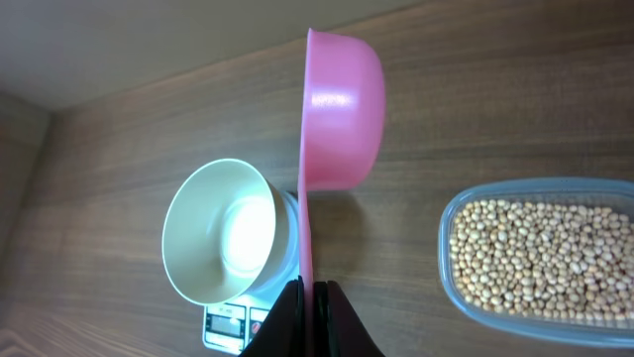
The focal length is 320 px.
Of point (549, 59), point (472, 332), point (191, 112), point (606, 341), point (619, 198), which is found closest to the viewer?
point (606, 341)

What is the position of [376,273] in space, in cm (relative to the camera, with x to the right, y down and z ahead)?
(7.3, 11.0, 36.9)

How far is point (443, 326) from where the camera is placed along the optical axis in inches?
12.76

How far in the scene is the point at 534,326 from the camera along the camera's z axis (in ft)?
0.782

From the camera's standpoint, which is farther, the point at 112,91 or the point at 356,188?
the point at 112,91

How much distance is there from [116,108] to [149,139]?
18.3 centimetres

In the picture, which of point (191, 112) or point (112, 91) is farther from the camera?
point (112, 91)

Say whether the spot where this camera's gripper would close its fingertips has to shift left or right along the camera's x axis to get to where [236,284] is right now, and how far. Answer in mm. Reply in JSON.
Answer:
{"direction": "left", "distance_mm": 97}

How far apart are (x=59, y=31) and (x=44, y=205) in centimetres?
44.0

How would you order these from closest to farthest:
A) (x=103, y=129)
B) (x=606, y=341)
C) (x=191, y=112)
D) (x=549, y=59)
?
(x=606, y=341) → (x=549, y=59) → (x=191, y=112) → (x=103, y=129)

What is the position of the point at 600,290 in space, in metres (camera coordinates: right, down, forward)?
(0.227, 0.089, 0.251)

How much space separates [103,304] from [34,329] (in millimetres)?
218

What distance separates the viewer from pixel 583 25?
345 mm

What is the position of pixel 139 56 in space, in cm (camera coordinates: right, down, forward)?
(-34.0, -23.7, 62.1)

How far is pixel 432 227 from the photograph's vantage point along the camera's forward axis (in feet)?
1.170

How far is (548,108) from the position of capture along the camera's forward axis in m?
0.337

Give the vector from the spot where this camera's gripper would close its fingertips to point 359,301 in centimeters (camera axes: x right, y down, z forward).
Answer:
(5.3, 10.8, 27.5)

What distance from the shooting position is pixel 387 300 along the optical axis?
1.167 ft

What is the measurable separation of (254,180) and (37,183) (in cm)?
77.2

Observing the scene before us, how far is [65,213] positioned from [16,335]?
26.1cm

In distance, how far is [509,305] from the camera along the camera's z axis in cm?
25.3

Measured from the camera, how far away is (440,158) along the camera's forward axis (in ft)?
1.229

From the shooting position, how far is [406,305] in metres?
0.345

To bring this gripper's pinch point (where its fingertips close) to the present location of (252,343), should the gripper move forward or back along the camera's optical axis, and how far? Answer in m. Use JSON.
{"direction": "back", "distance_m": 0.035}

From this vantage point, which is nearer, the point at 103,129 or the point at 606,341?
the point at 606,341

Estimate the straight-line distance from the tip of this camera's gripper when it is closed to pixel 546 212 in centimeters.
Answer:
27.2

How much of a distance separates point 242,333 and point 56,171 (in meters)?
0.710
